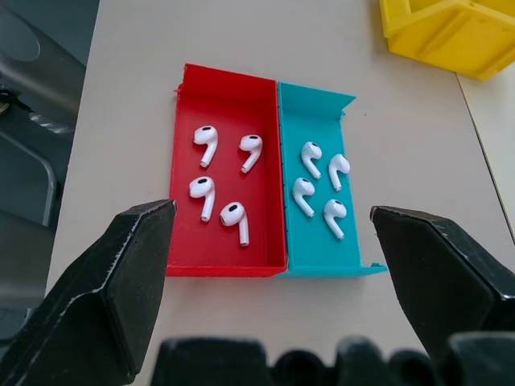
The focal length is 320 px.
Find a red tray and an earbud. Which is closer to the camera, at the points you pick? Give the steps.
Red tray: pixel (233, 102), depth ≈ 26.3 cm
Earbud: pixel (206, 134), depth ≈ 23.4 cm
Depths: 23.4 < 26.3
Closer: earbud
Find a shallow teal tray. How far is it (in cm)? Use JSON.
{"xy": [311, 112], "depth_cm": 28.2}
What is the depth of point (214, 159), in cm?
23.9
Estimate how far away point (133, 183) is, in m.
0.22
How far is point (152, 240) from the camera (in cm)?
8.0
